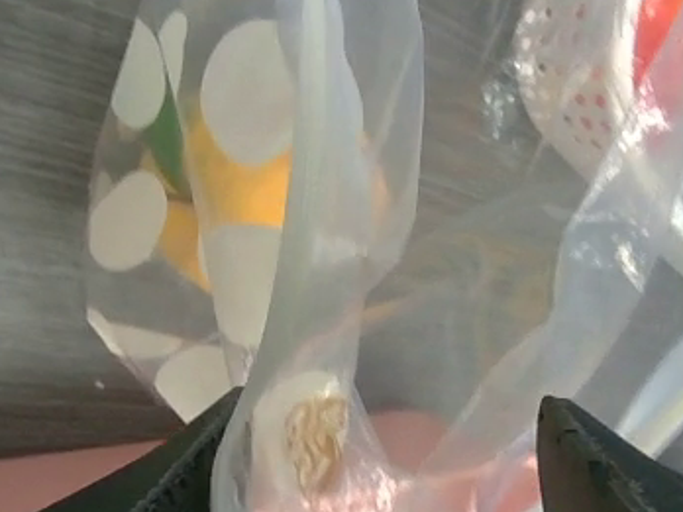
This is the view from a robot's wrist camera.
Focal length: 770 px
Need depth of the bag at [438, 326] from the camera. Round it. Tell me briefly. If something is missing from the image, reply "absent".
About 36 centimetres from the camera.
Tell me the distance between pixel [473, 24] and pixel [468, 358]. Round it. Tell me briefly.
Somewhere around 15 centimetres.
